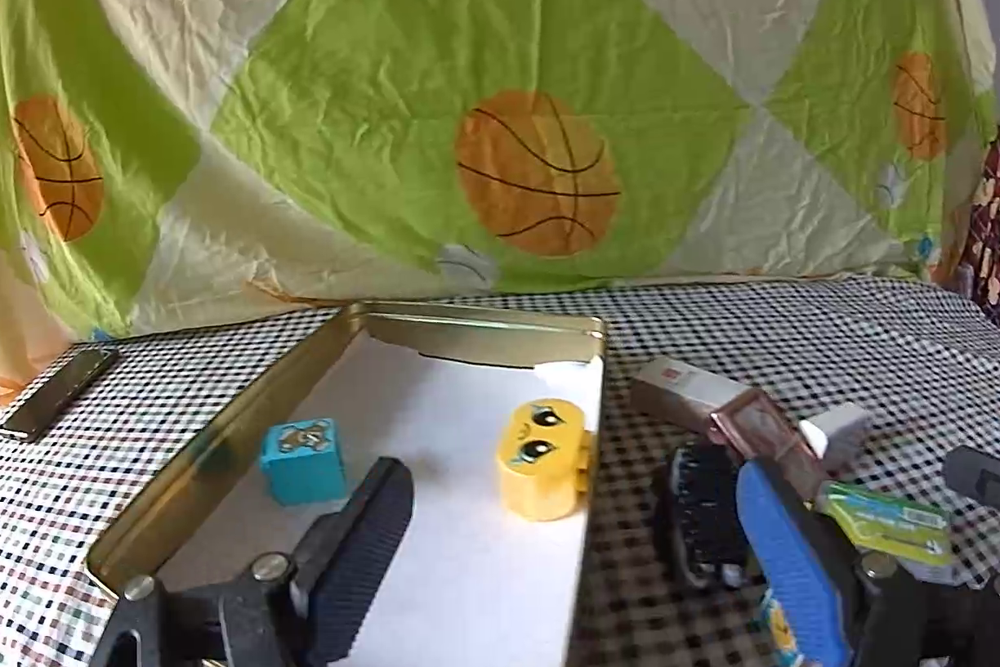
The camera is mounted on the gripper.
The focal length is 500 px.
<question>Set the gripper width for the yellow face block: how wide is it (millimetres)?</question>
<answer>43 millimetres</answer>
